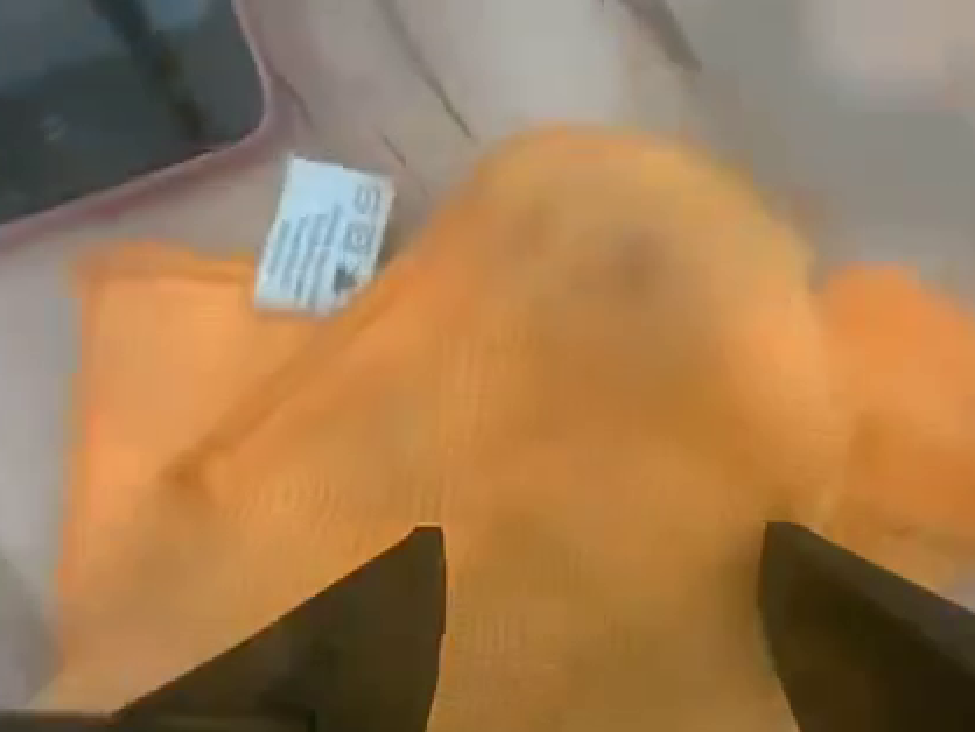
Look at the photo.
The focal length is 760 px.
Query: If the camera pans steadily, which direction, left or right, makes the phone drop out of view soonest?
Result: right
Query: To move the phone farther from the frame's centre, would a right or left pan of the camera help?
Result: right
